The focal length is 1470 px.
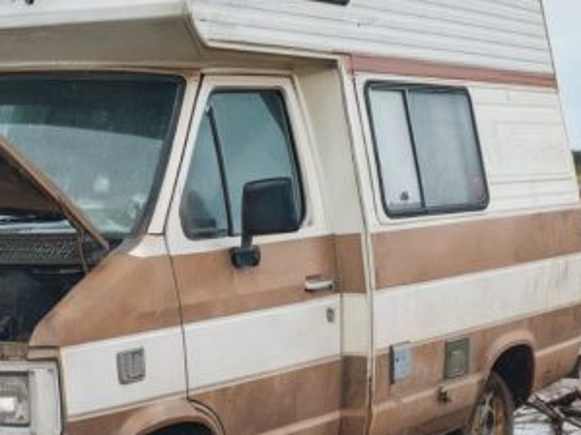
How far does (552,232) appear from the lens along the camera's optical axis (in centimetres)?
909

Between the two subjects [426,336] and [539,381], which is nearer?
[426,336]

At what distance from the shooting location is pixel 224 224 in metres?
6.11

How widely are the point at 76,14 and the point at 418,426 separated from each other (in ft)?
9.42

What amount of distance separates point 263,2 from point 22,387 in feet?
7.22

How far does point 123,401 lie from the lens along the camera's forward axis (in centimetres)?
537

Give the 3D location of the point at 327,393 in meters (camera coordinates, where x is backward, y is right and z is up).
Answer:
(-6.75, 0.17, -0.81)

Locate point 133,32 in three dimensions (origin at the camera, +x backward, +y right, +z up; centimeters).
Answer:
(-601, -64, 76)

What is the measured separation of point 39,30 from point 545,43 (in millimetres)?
4353

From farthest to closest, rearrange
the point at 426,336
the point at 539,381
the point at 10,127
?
the point at 539,381 → the point at 426,336 → the point at 10,127

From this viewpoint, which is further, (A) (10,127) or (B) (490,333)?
(B) (490,333)

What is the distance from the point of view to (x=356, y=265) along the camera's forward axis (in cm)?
684

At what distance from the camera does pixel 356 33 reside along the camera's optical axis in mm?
7162

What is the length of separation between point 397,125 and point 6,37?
213cm

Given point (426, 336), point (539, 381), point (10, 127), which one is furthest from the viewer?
point (539, 381)

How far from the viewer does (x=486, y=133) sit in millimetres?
8440

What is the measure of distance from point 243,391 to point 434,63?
258 cm

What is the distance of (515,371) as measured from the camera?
880 centimetres

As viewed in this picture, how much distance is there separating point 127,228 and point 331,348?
1.44 meters

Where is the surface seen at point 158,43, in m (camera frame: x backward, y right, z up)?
(-6.04, -0.54, 0.71)

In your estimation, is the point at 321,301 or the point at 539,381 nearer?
the point at 321,301

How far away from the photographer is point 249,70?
6522mm

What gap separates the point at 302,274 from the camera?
656 cm
